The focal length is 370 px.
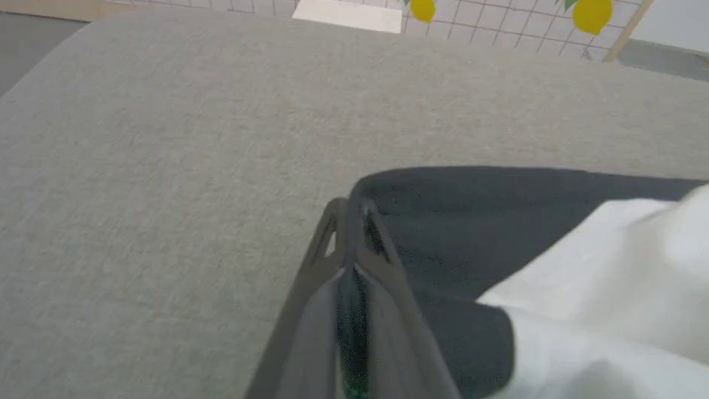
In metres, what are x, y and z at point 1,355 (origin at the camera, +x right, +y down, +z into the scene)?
(-0.144, 0.065, 0.140)

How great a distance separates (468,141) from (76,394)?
0.748 feet

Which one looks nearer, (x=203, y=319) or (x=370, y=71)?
(x=203, y=319)

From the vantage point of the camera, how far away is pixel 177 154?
8.12 inches

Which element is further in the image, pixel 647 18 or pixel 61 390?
pixel 647 18

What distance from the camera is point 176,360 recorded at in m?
0.145

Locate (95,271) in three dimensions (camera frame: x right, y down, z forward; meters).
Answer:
(-0.120, 0.033, 0.163)

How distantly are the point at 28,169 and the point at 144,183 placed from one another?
74 millimetres

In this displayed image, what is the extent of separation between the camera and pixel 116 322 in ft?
0.496

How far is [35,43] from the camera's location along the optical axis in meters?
0.827

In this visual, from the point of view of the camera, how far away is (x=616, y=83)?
11.57 inches

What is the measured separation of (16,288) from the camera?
157 millimetres

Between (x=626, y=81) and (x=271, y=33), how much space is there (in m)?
0.293

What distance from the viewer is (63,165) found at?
19.9 centimetres

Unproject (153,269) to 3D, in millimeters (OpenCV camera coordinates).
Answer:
(-92, 32, 166)

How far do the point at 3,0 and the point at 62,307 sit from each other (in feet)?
3.803

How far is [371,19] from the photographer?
0.733 m

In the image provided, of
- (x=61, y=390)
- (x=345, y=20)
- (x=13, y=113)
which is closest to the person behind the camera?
(x=61, y=390)

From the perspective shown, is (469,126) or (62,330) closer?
(62,330)

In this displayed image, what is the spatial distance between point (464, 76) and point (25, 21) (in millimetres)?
1177

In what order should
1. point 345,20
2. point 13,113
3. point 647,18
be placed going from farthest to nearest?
point 647,18 > point 345,20 > point 13,113

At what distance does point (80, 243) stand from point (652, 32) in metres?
1.258

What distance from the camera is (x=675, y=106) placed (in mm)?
279
